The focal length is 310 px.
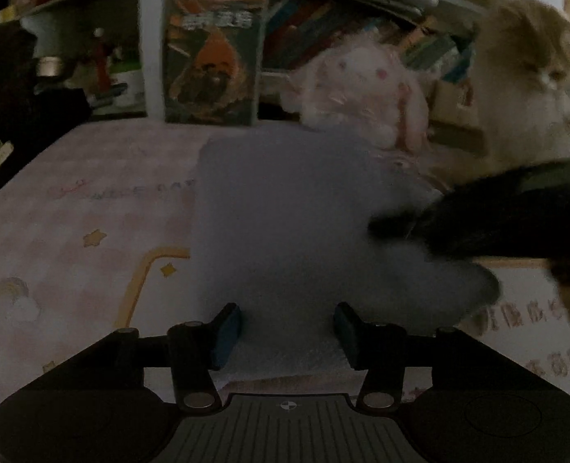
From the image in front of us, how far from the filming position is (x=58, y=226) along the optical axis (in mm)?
269

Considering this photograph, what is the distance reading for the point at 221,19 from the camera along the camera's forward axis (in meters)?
0.396

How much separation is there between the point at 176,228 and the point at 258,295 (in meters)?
0.150

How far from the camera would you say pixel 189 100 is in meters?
0.470

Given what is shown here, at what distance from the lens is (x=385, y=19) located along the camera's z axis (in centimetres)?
46.3

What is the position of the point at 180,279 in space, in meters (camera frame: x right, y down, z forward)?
(-0.083, 0.038, 0.232)

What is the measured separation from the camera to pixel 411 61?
0.505 meters

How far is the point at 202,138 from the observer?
0.442 m

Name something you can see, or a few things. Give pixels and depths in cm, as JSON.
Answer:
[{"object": "pink printed bed sheet", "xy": [64, 221], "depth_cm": 27.8}, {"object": "pink plush toy", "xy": [363, 85], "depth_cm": 40.8}, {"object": "pale lavender garment", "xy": [289, 221], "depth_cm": 20.8}, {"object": "bookshelf", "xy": [153, 36], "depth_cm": 42.0}]

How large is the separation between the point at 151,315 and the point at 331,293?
132 mm

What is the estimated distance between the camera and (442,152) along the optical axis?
0.485m

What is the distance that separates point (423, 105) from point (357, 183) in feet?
0.937

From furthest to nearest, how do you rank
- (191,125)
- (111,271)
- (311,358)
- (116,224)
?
(191,125) → (116,224) → (111,271) → (311,358)

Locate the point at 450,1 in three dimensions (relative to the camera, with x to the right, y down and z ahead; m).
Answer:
(0.336, -0.475, 0.427)

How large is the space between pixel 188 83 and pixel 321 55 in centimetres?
22.5

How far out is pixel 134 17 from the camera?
1.840 feet

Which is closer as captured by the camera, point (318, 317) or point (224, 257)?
point (318, 317)

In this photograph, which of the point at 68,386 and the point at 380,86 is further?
the point at 380,86
